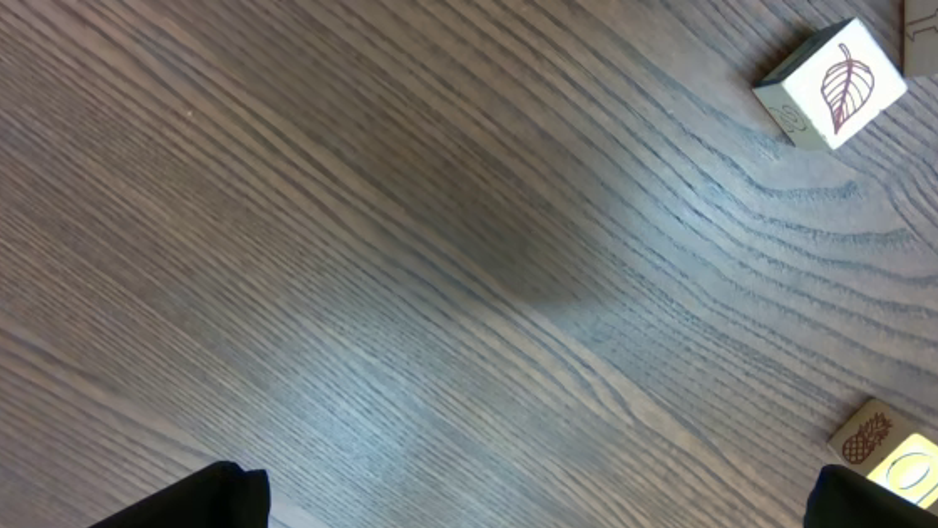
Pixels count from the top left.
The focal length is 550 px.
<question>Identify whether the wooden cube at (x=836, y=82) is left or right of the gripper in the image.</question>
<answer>The answer is right.</answer>
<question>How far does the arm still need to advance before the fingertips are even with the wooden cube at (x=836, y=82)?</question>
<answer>Looks like 12.0 centimetres.</answer>
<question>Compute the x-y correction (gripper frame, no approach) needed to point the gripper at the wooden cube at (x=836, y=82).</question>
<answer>Go 10.6 centimetres to the right and 5.9 centimetres up.</answer>
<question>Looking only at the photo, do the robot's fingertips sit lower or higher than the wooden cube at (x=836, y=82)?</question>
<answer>The robot's fingertips are lower in the photo.</answer>
